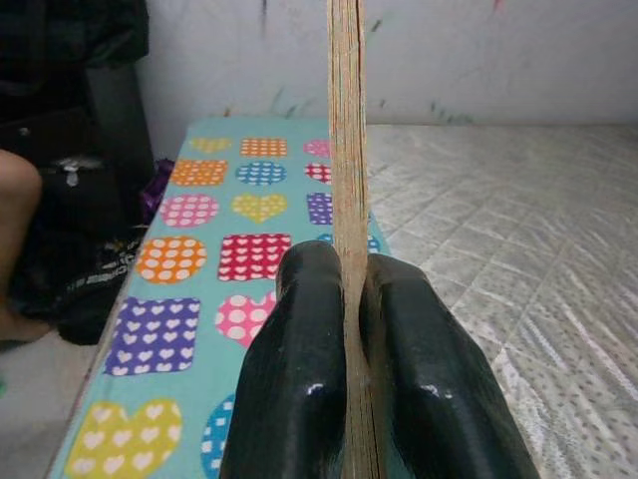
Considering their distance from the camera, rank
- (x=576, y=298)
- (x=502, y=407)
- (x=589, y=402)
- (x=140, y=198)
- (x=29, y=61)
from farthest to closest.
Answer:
(x=140, y=198), (x=29, y=61), (x=576, y=298), (x=589, y=402), (x=502, y=407)

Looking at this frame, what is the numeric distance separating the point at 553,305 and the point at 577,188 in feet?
1.77

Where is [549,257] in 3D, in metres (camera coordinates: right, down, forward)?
(0.438, 0.036, 0.782)

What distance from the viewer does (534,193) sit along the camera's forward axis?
1021 mm

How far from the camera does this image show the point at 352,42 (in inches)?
4.31

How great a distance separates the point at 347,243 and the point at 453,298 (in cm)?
62.3

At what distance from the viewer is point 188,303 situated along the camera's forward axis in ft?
2.09

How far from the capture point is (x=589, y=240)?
2.760 feet

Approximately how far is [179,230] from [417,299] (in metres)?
0.78

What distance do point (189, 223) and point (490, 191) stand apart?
2.368ft

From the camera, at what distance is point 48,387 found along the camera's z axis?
0.95m

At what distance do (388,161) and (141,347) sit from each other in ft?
2.68

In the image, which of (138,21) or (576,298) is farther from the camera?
(138,21)

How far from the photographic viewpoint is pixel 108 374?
52.4 cm

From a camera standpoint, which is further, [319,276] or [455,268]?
[455,268]

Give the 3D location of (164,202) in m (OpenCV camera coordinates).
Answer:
(-0.341, -0.080, 0.873)

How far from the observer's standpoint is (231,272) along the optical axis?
703 mm

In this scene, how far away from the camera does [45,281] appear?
1056mm

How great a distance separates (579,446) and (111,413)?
1.814 ft

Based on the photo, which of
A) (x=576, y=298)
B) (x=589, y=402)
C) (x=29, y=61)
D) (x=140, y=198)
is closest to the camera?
(x=589, y=402)

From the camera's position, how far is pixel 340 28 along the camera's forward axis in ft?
0.36

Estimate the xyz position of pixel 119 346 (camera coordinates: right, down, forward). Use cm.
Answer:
(-28.3, 14.9, 56.1)
